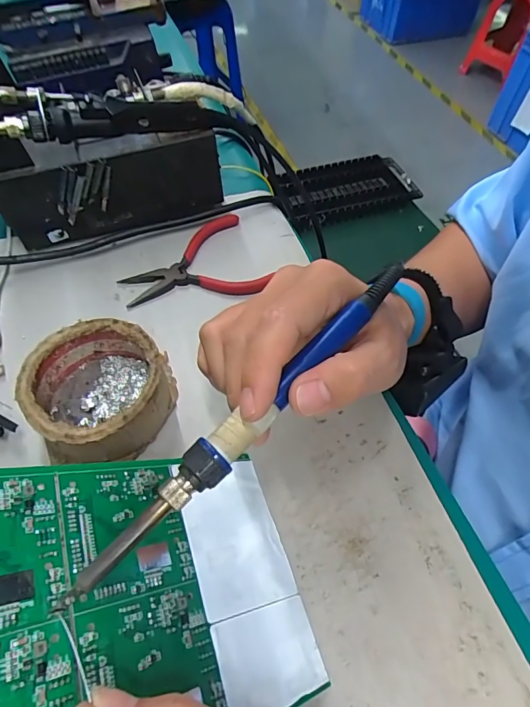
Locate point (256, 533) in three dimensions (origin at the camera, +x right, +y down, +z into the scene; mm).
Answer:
(-5, 103, 247)

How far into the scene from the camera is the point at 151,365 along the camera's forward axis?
0.873 ft

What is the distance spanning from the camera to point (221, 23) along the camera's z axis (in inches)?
65.00

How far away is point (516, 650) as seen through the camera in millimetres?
228

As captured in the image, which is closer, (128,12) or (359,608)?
(359,608)

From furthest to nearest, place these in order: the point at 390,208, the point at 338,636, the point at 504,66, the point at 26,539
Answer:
the point at 504,66
the point at 390,208
the point at 338,636
the point at 26,539

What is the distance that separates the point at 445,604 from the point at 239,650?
0.12 meters

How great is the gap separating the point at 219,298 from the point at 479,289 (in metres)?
0.21

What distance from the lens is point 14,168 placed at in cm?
32.4

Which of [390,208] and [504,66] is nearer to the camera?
[390,208]

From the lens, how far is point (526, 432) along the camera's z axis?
0.31 metres

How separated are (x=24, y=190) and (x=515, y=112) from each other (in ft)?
6.52

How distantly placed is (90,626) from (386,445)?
0.20 m

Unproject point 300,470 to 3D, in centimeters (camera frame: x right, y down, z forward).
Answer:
(2.3, 7.5, 27.9)

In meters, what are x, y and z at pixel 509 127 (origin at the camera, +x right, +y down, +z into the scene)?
(0.992, -0.916, 1.754)

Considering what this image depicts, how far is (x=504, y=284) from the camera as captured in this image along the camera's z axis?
303 millimetres

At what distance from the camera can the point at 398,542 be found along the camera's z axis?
25.6cm

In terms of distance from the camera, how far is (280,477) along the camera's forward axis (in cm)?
27.5

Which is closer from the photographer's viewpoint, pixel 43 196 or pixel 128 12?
pixel 43 196

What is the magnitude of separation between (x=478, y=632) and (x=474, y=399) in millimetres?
178

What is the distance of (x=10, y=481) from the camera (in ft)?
0.61

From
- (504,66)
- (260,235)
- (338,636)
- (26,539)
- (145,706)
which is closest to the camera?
(145,706)

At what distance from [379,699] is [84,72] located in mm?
539
